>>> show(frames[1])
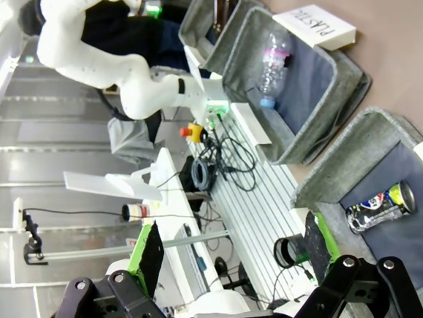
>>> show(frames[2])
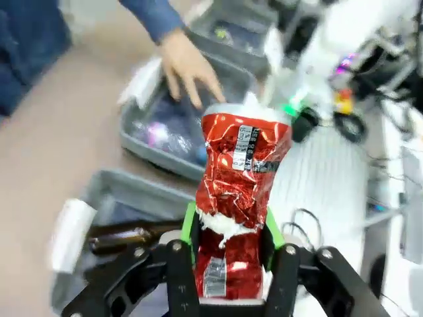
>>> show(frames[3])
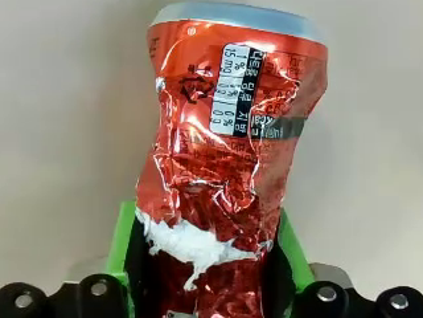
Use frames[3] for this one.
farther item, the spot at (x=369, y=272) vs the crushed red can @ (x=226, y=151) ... The spot at (x=369, y=272)
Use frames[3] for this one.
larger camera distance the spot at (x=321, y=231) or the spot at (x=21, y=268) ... The spot at (x=321, y=231)
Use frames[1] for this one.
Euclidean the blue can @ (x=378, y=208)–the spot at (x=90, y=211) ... 2.858 meters
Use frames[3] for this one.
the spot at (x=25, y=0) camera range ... 0.145 meters
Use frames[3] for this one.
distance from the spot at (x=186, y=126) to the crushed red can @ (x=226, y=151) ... 0.012 meters
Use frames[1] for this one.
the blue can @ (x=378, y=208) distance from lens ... 0.344 meters
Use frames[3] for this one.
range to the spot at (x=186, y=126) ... 0.124 meters
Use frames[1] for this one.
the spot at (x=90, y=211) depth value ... 2.688 meters
